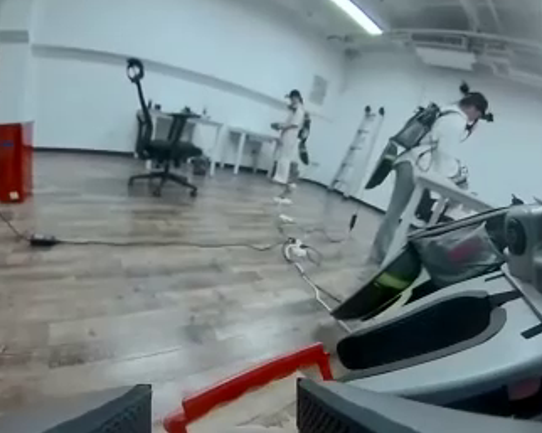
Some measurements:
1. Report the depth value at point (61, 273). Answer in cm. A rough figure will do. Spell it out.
eighty-one centimetres
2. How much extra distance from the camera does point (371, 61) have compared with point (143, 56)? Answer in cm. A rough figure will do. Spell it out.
one hundred eighty-one centimetres
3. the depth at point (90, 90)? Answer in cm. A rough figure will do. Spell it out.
three hundred eight centimetres
